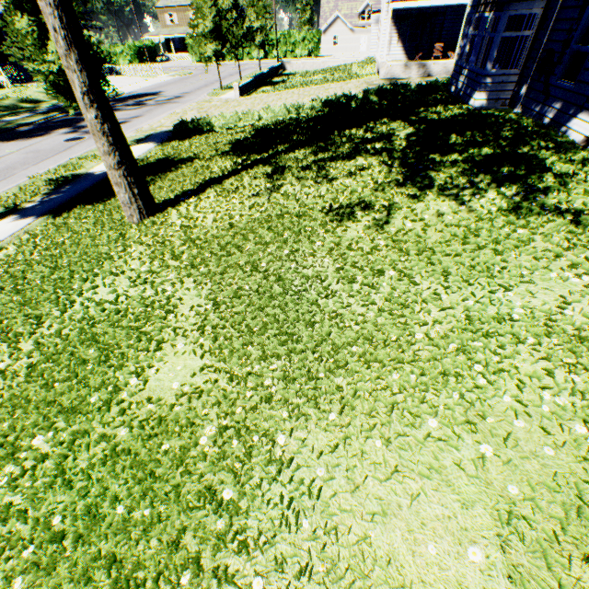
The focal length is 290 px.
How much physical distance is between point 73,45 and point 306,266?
5944 millimetres

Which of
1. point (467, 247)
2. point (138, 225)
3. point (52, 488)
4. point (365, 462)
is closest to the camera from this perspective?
point (365, 462)

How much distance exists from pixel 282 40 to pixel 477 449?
203ft

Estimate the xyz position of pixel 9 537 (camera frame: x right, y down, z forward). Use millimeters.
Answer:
(-2533, 2157, 2619)

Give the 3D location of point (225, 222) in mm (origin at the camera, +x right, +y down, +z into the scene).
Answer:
(-1613, -1677, 6836)

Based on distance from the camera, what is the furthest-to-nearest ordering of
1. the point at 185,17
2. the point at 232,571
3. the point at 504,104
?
the point at 185,17 > the point at 504,104 > the point at 232,571

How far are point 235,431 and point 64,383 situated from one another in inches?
101

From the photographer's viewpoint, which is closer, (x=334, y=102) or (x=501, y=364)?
(x=501, y=364)

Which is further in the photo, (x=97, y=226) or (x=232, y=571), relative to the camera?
(x=97, y=226)

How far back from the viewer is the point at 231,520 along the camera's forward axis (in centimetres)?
247

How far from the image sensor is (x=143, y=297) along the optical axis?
200 inches

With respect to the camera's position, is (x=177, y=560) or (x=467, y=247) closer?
(x=177, y=560)

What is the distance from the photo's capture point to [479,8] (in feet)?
35.9

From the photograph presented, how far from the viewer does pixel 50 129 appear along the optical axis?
1842 cm

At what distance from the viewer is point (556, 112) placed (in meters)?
8.20

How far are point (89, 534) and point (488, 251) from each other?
596cm

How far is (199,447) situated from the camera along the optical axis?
9.69 ft

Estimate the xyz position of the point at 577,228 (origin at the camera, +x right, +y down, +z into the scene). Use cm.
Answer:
(440, -102, 457)

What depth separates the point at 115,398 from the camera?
3.63 metres

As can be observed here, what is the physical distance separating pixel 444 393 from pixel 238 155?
10382 millimetres

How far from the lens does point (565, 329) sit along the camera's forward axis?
3.35 metres

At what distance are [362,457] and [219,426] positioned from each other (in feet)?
4.81

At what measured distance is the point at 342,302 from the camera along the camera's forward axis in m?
4.14
